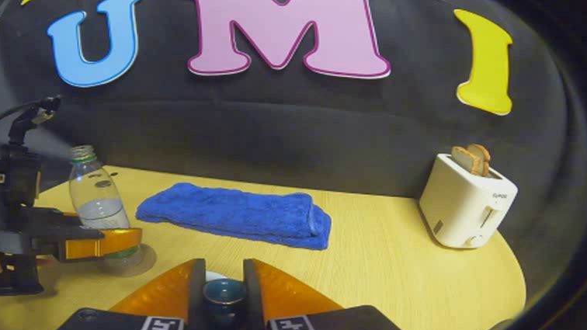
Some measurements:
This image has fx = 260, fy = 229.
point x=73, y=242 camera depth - 0.143 meters
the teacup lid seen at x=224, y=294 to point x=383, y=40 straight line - 0.487 meters
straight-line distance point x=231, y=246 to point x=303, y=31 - 0.448 meters
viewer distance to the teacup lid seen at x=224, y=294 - 0.098 meters
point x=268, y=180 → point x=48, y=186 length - 0.711 meters
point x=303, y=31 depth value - 0.396 meters
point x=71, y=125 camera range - 0.502 meters
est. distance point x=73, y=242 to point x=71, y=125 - 0.616 meters
